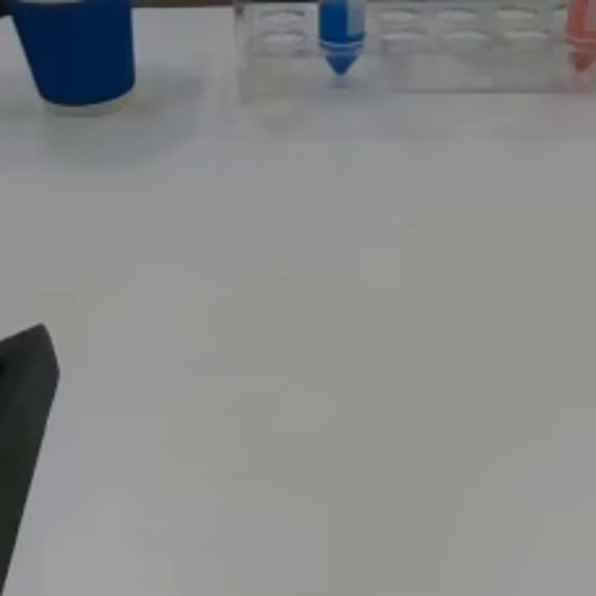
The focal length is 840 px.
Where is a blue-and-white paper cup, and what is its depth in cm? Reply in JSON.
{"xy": [79, 40], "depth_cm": 46.7}
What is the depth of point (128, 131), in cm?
48.3
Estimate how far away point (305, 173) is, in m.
0.444
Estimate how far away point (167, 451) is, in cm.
30.1
